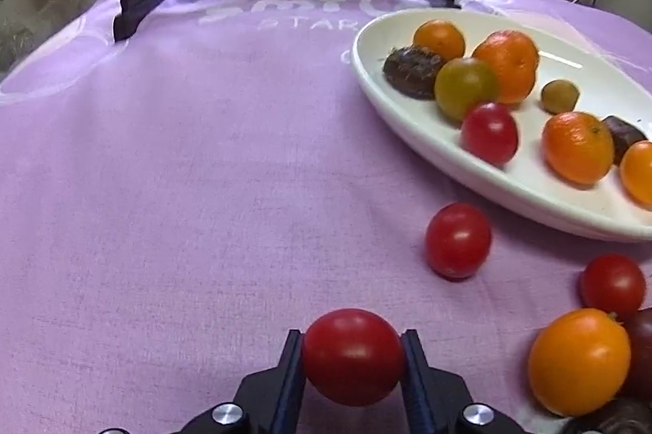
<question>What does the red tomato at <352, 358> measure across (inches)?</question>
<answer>1.2in wide.</answer>
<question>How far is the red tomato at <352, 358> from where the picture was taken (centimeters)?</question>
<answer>Roughly 10.2cm from the viewpoint.</answer>
